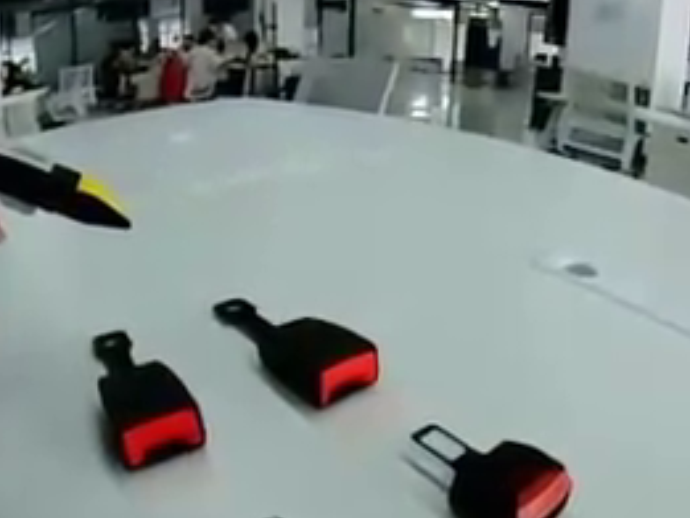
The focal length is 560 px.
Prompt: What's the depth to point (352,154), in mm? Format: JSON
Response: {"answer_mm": 1113}

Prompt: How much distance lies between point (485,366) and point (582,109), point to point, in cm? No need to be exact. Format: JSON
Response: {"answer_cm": 496}

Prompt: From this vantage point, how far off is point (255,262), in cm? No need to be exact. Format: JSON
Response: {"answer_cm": 57}

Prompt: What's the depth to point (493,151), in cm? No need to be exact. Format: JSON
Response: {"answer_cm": 125}

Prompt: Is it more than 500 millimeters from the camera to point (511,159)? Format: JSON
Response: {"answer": true}

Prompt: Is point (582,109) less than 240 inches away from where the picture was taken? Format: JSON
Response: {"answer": true}

